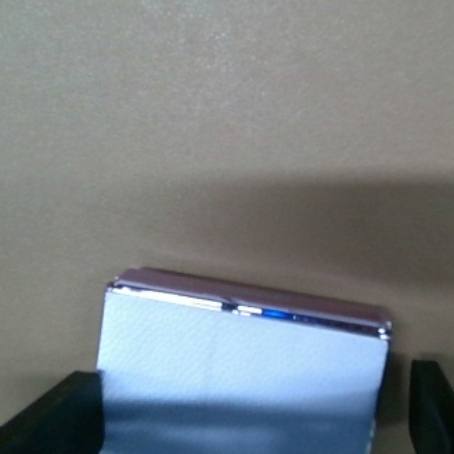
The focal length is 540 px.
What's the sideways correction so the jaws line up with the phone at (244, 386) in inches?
0.1 inches left.
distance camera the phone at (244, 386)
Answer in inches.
Roughly 5.4 inches.
